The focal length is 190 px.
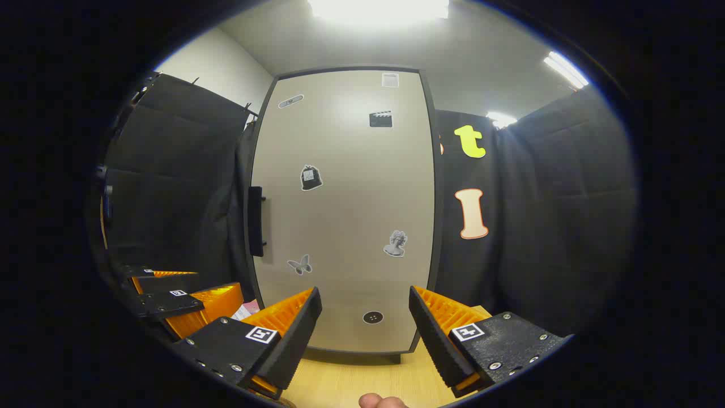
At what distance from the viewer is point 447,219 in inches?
42.00

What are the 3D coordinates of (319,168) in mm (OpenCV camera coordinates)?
(-81, -83, 320)

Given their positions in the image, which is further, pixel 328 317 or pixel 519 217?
pixel 519 217

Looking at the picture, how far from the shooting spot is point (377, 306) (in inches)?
12.18

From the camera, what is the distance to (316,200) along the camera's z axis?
0.319m

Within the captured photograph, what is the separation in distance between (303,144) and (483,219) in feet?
3.187

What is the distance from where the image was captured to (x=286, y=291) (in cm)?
31.9

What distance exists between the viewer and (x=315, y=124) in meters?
0.322

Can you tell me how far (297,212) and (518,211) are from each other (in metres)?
0.925

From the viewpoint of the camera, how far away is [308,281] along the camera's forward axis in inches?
12.48

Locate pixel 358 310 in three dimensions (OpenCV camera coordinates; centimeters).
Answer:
(-0.9, 23.1, 31.1)

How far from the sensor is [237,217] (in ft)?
2.799

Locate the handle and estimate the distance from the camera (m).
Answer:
[256,222], 0.294 m

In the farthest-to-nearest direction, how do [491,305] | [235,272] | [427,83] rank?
1. [235,272]
2. [491,305]
3. [427,83]

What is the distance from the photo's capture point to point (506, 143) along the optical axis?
73.1 cm

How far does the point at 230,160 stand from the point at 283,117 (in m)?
0.996

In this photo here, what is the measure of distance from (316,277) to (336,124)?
0.338 meters

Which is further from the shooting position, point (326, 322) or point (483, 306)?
point (483, 306)
